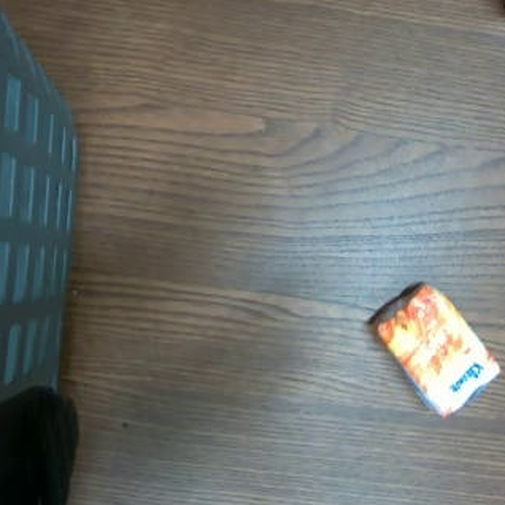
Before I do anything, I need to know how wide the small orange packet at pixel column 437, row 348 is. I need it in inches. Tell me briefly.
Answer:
roughly 2.0 in
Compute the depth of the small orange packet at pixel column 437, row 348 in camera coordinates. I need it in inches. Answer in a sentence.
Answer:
It's roughly 13.3 in from the lens.
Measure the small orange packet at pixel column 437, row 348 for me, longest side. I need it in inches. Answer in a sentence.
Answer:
It comes to about 3.2 in.
